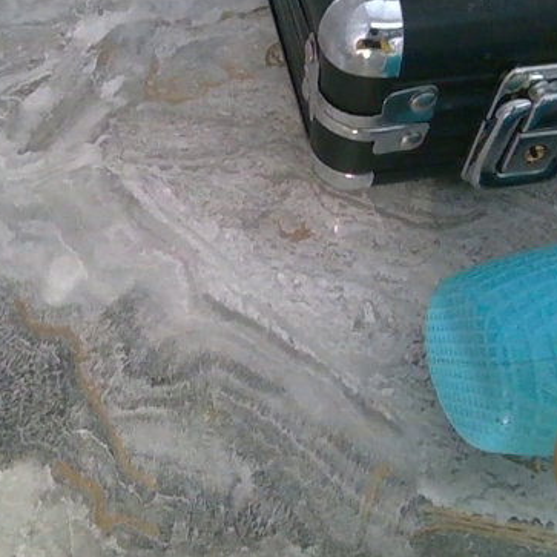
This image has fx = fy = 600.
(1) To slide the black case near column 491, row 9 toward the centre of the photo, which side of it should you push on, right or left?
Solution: Right.
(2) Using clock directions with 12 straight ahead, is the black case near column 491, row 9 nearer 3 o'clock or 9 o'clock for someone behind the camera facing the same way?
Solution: 3 o'clock.
